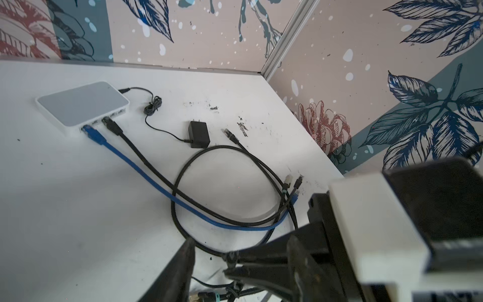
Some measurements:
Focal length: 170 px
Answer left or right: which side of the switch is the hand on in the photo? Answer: Right.
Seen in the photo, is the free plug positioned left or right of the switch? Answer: Right.
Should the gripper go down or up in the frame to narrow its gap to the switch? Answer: Up.
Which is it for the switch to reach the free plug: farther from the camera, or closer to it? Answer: Farther.
